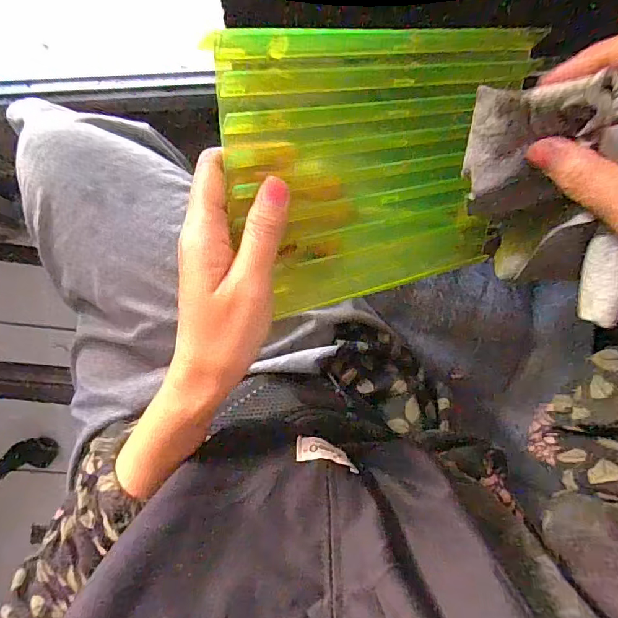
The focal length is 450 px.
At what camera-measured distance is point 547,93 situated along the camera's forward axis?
192mm

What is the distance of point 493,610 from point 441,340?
1.264 feet

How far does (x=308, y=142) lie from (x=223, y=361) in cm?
12.7

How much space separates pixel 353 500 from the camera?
255mm

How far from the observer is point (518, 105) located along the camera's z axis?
0.201 metres

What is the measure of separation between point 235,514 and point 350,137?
0.710 feet

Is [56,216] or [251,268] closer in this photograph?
[251,268]

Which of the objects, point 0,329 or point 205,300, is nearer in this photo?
point 205,300

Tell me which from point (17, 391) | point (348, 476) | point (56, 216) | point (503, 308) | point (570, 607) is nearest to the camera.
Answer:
point (570, 607)

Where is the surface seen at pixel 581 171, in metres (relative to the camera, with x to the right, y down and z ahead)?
(0.120, -0.060, 0.200)

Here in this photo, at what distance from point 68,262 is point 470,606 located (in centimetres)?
39.1

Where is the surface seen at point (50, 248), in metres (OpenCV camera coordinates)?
(-0.232, -0.055, 0.409)

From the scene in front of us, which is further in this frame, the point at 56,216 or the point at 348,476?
the point at 56,216

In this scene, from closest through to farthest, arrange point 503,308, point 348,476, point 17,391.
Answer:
1. point 348,476
2. point 503,308
3. point 17,391

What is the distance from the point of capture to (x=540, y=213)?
30.3cm

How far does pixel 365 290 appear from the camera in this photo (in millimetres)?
327

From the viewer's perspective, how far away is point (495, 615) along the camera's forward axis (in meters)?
0.182

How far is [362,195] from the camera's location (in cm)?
28.1

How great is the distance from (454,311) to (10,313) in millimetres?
971

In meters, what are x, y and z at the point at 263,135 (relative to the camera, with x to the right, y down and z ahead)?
(-0.023, -0.088, 0.232)

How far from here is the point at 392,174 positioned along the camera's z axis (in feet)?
0.915

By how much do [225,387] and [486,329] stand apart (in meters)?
0.397

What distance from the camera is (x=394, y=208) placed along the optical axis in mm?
296
